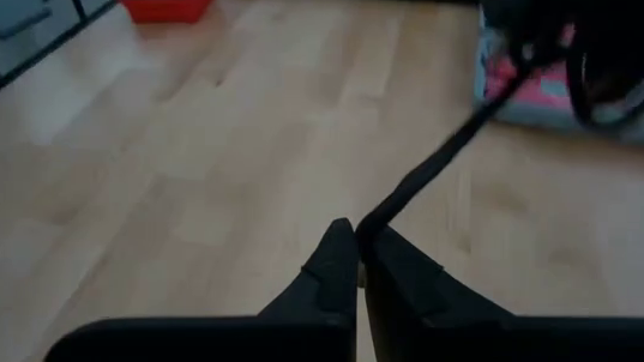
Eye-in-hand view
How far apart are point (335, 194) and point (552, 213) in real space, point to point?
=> 16.2 cm
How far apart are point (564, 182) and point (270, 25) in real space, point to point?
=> 37.7 cm
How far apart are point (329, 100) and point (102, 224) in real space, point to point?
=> 22.8 cm
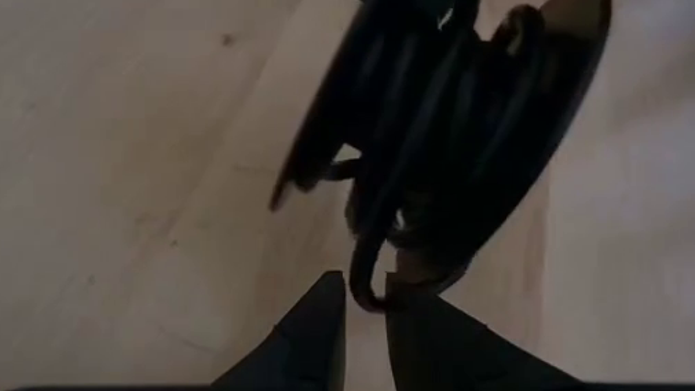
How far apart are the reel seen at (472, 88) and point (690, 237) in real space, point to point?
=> 21.2 cm
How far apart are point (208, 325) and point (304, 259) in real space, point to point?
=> 3.5 cm
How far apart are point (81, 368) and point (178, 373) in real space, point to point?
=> 2.2 cm
